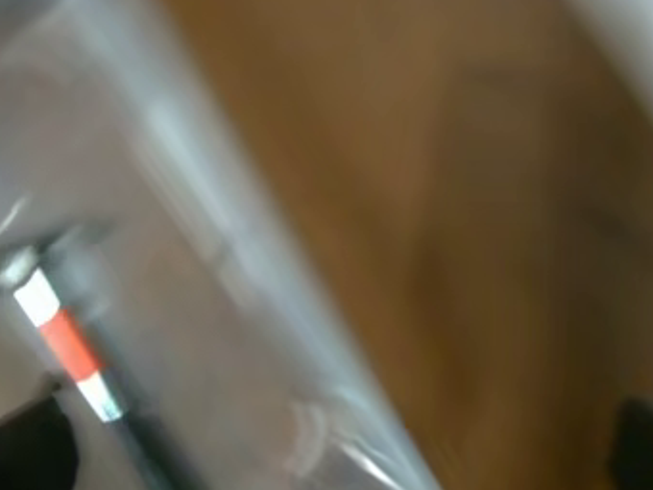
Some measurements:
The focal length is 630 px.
Q1. How far would my fingertips travel in a straight line to get to the hammer?
1: 22 inches
2: 11 inches
A1. 2: 11 inches

